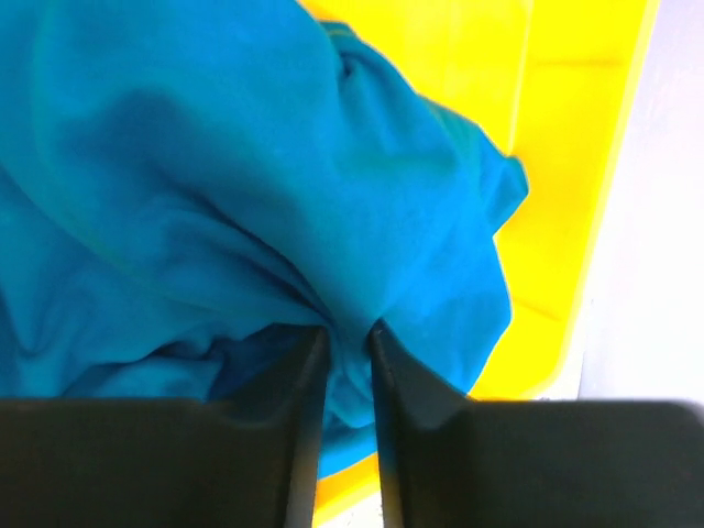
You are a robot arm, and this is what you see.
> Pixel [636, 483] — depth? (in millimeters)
30 millimetres
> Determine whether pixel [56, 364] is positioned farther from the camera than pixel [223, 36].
Yes
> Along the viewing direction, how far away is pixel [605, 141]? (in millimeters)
223 millimetres
